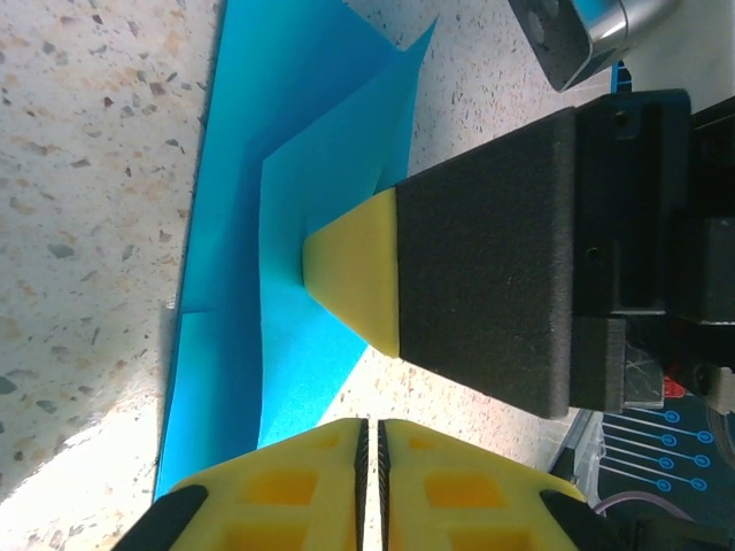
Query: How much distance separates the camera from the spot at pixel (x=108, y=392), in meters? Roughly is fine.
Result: Close to 0.10 meters.
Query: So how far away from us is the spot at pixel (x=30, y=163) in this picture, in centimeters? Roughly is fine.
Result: Around 8 centimeters.
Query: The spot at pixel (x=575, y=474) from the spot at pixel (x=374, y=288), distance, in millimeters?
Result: Just about 536 millimeters.
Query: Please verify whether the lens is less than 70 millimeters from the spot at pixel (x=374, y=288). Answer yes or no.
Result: No.
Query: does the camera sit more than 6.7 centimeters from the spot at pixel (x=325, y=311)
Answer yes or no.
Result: Yes.
